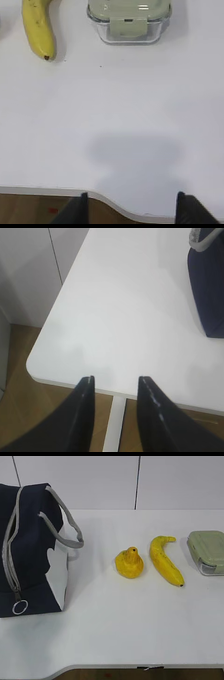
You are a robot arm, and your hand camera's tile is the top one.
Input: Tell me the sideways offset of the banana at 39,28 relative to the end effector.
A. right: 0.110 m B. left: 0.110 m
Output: B
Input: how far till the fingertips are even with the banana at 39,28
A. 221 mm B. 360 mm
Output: B
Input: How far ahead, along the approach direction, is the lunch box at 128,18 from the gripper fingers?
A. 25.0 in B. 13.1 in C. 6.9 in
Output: B
